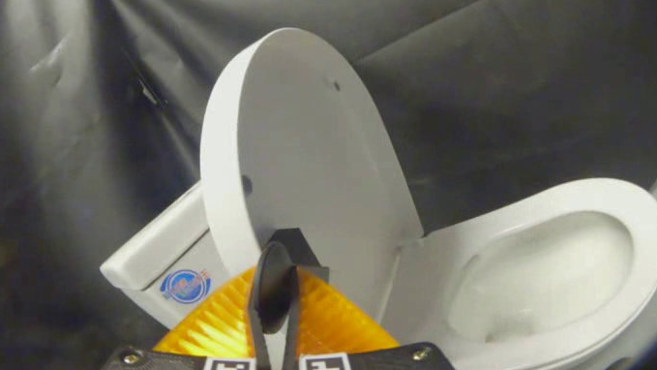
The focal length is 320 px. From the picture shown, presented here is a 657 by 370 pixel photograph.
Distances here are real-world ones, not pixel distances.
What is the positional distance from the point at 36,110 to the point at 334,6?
817 mm

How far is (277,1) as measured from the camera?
58.4 cm

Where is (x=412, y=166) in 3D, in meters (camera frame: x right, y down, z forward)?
(0.213, -0.050, 0.782)

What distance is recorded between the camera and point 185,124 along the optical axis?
744mm

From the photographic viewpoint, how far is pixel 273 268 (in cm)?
12.7

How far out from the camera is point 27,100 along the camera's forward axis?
1.736ft

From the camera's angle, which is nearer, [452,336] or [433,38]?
[452,336]

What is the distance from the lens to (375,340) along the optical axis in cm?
9.4

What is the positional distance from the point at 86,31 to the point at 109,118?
331mm

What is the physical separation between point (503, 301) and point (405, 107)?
504 millimetres

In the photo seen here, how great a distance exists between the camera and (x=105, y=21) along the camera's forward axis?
24.93 inches

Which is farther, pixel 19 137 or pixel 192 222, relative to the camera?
pixel 19 137

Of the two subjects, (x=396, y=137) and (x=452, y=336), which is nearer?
(x=452, y=336)

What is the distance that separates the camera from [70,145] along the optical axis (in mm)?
603

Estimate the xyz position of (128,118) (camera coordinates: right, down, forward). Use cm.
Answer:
(-51.0, -18.7, 68.1)

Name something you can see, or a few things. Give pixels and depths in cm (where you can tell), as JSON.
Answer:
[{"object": "seat ring", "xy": [617, 216]}, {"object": "bowl", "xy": [545, 274]}, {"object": "round sticker", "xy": [185, 285], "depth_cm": 32.1}, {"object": "toilet lid", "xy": [298, 148]}]

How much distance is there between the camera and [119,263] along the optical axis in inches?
11.36

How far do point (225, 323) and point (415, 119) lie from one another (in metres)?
0.682
